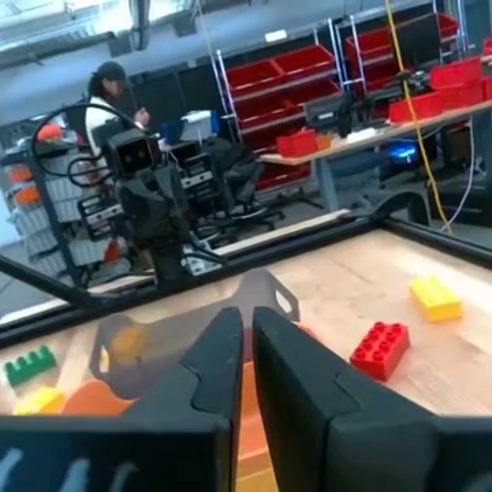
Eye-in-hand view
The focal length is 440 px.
**Which thirds line would the small yellow block at pixel (x=435, y=298) have to cross the centre of the frame to reach: right or left?**
left

**If this photo were flipped left to right, which half would the red eight-stud block at pixel (x=377, y=356) appear in, left or right?**
left

